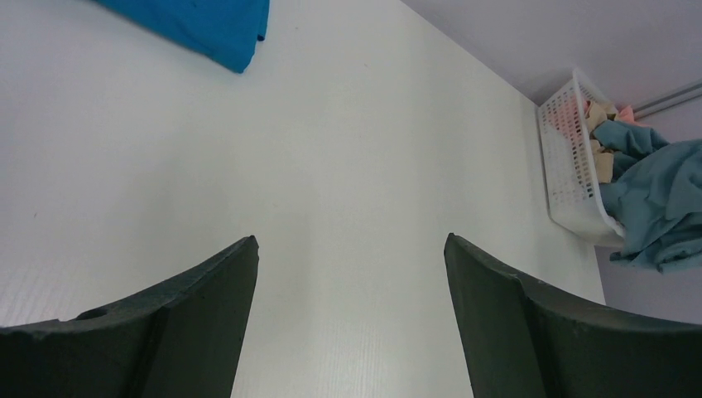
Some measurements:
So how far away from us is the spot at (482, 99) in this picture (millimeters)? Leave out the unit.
654

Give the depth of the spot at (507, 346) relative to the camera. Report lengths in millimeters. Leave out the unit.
90

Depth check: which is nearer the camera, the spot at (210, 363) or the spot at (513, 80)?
spot at (210, 363)

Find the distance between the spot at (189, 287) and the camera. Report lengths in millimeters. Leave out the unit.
92

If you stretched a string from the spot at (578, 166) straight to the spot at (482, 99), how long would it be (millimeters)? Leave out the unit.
213

